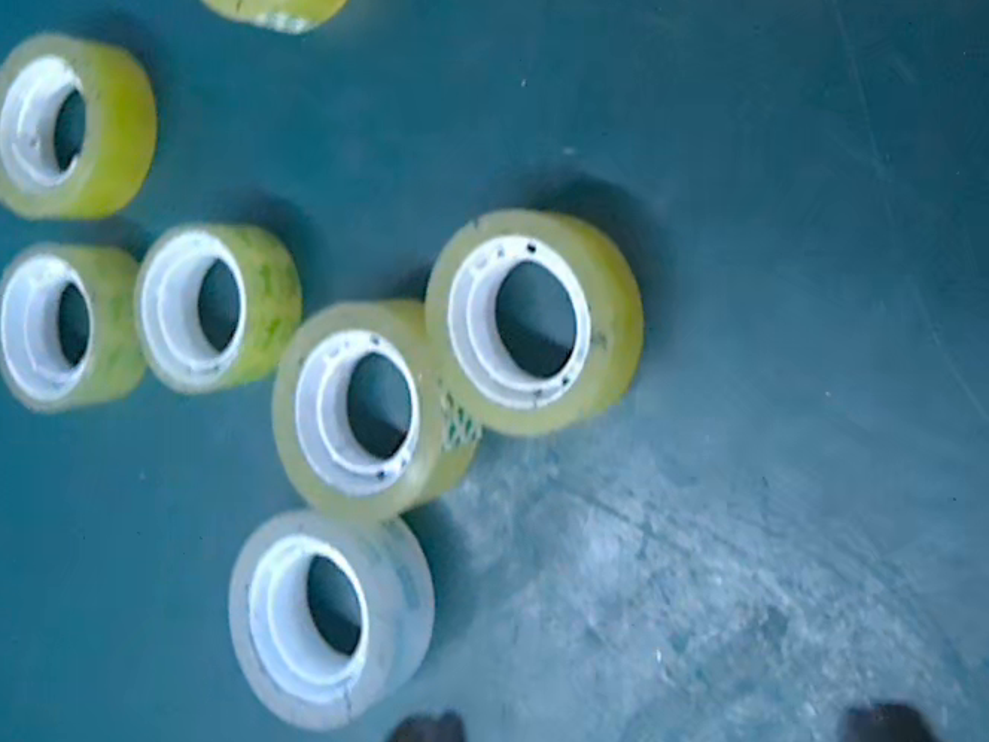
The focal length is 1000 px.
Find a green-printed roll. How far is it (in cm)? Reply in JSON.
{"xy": [358, 482], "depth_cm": 23.7}
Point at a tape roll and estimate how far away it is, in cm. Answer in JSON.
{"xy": [51, 184], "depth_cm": 28.2}
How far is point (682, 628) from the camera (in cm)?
22.2
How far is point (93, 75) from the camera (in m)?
0.272
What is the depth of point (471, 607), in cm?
24.1
